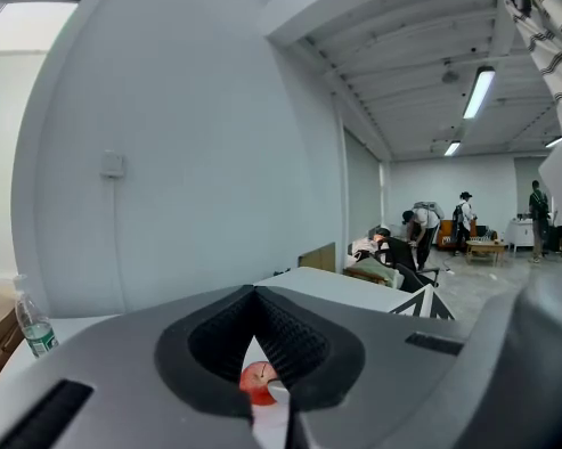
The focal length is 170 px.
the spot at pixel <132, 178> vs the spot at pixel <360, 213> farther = spot at pixel <360, 213>
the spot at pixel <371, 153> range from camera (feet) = 11.9
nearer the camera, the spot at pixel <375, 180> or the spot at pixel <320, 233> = spot at pixel <320, 233>
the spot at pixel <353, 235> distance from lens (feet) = 8.9
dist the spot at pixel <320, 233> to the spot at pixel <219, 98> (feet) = 4.1
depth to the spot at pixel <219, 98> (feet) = 2.2
